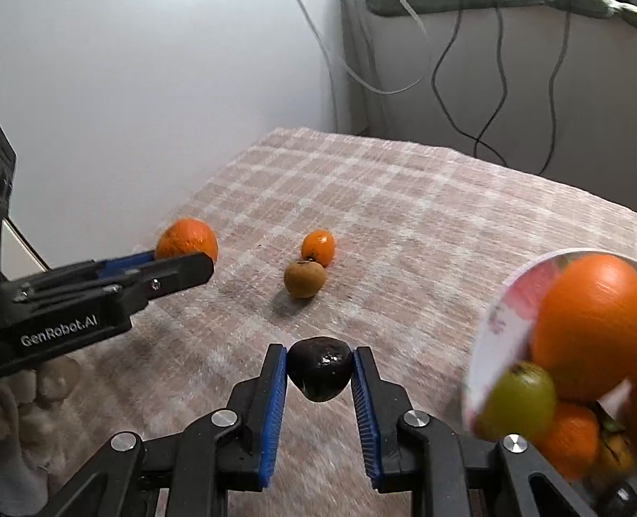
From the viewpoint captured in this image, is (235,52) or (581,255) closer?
(581,255)

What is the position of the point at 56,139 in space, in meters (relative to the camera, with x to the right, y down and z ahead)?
(-0.261, -0.122, 0.239)

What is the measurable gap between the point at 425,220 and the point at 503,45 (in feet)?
1.246

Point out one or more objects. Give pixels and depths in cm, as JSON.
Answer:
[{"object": "brownish fruit", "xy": [304, 279], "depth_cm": 21.5}, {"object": "floral plate", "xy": [501, 320], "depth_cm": 14.5}, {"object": "green fruit", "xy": [519, 400], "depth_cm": 9.6}, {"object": "small orange fruit", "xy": [318, 247], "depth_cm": 23.3}, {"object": "small dark fruit", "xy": [320, 368], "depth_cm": 11.0}]

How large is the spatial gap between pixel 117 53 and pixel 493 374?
16.59 inches

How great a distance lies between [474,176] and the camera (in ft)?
0.908

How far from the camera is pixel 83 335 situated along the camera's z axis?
9.8cm

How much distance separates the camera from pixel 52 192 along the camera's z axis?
0.254m

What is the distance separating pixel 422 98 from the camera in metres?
0.535

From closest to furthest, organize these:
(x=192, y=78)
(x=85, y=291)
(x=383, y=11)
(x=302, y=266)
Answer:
(x=85, y=291)
(x=302, y=266)
(x=192, y=78)
(x=383, y=11)

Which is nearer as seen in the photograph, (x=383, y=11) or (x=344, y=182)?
(x=344, y=182)

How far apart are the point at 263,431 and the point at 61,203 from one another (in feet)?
1.095

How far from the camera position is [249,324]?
0.218 metres

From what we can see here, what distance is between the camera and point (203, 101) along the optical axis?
36.9 centimetres

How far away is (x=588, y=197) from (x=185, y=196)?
0.452m

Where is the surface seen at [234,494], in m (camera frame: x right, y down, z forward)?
(-0.043, 0.122, 0.136)

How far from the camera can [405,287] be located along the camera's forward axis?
8.33 inches

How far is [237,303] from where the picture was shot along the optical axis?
0.762 feet
